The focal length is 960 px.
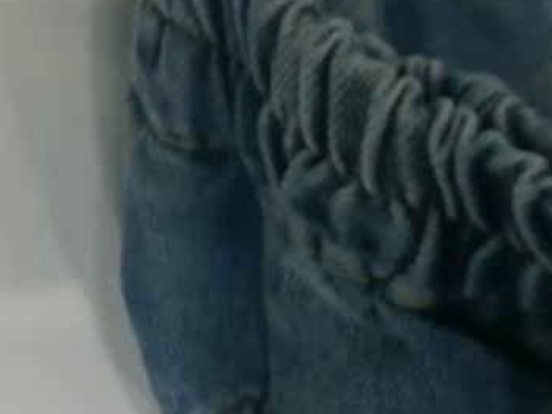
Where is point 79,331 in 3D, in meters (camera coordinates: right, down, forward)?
(-0.039, 0.025, 0.193)

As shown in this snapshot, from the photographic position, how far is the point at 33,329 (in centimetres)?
18.8

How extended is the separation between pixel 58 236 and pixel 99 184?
0.041 ft

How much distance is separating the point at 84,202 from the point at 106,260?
13mm

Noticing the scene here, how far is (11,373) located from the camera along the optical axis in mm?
187

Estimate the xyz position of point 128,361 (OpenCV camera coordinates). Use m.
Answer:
(-0.030, 0.032, 0.199)

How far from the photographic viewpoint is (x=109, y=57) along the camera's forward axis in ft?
0.611

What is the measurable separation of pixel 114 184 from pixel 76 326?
1.14 inches

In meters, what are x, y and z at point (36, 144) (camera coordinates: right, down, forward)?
(-0.044, -0.011, 0.183)

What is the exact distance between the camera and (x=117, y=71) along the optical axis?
187 millimetres

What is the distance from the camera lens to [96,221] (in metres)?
0.190

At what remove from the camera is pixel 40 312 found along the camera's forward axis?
0.188 m

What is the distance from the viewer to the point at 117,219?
19.2cm

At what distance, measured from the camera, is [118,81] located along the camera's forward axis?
0.616ft

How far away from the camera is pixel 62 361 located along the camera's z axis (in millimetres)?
192
